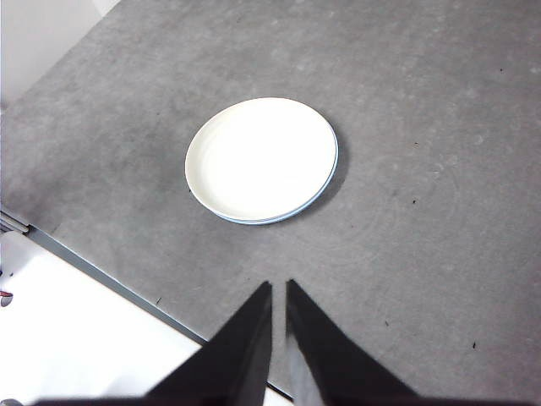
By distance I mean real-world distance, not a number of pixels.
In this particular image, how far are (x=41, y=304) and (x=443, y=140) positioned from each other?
1.836 feet

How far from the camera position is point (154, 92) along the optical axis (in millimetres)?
671

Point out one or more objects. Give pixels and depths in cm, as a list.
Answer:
- thin blue crescent (327, 182): 47.9 cm

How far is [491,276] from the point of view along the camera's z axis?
15.52 inches

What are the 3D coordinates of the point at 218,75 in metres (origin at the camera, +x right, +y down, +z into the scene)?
(-0.101, -0.217, 0.656)

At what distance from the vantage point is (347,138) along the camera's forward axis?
1.722 ft

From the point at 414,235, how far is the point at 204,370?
39.8 centimetres

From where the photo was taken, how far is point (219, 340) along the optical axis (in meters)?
0.085

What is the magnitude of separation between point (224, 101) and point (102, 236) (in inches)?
10.92

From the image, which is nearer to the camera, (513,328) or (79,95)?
(513,328)

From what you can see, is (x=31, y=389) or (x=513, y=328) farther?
(x=31, y=389)

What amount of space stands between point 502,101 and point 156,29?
2.094 feet

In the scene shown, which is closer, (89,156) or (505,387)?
(505,387)

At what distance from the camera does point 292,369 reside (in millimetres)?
108

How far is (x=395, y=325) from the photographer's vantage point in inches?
15.43

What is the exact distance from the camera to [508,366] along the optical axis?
0.352 metres

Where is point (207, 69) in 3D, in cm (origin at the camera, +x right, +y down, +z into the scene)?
(-12.2, -23.2, 67.0)

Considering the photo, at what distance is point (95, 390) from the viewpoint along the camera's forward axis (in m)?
0.426
